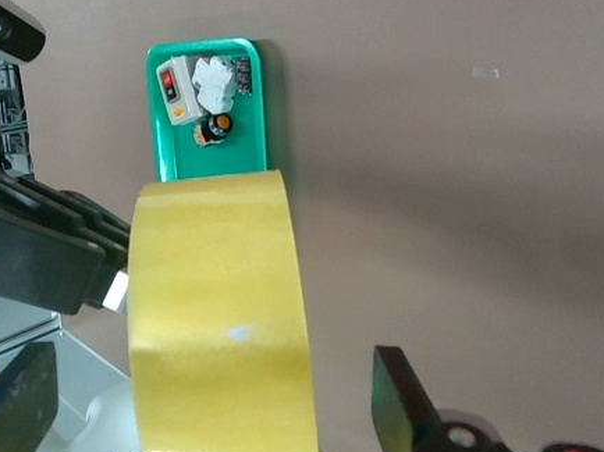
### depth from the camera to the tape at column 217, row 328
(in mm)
160 millimeters

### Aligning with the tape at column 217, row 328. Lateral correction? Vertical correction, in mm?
Left by 0 millimeters / up by 10 millimeters

